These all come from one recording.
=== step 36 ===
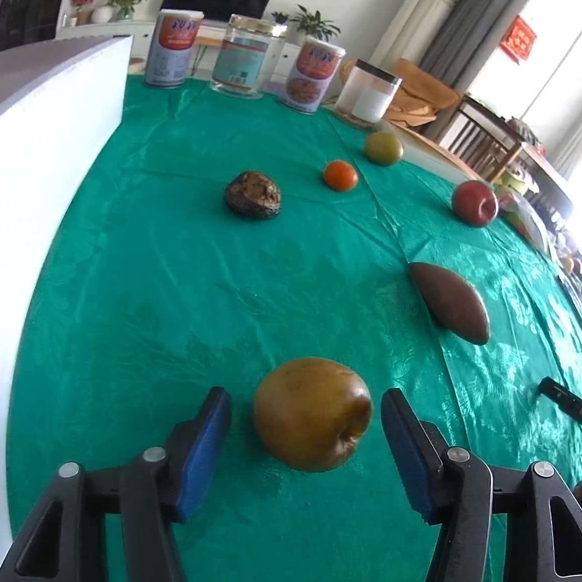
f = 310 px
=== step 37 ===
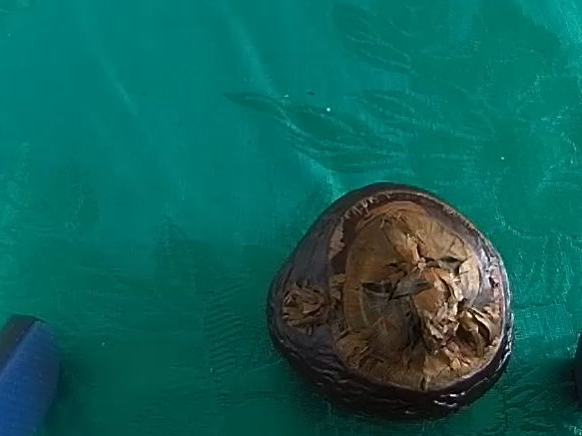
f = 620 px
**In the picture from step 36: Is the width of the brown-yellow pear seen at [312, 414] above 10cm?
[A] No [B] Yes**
A

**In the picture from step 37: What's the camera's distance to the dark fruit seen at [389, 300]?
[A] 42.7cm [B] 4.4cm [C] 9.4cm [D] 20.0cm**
C

